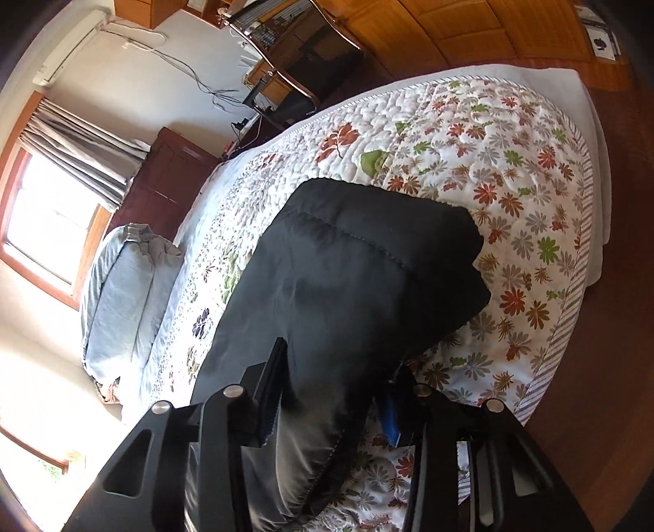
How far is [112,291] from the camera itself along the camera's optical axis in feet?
2.550

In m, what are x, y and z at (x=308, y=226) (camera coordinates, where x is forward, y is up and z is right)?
(0.140, 0.030, -0.010)

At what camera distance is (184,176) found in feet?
5.064

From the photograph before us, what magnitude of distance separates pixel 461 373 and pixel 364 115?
289mm

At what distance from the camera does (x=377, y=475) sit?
107 mm

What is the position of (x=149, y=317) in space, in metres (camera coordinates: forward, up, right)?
(0.877, -0.161, -0.756)

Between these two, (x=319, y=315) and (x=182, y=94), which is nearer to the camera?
(x=319, y=315)

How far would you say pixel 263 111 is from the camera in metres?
1.103

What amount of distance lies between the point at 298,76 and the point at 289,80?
93 millimetres

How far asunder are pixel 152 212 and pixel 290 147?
1.650 m

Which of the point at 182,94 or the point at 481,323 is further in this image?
the point at 182,94

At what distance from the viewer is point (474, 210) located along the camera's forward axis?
11.7 centimetres

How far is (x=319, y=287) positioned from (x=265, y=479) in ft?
0.442

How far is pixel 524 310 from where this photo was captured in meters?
0.092

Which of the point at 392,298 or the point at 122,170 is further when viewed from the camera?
the point at 122,170

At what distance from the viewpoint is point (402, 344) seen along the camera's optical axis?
8.8 cm

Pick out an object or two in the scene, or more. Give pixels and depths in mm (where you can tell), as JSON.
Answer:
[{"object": "pants", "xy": [360, 266], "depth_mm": 102}, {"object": "dark nightstand", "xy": [164, 180], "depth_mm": 1478}, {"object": "office chair", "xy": [303, 53]}]

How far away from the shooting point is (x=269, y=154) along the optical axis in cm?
52.8
